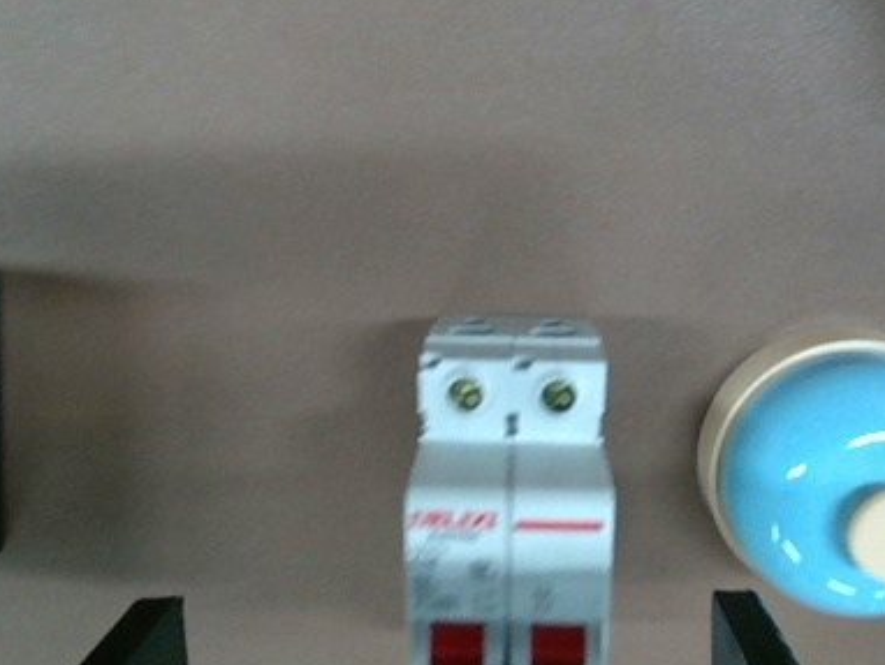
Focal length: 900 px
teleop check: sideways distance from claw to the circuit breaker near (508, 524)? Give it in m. Should be 0.011m to the right.
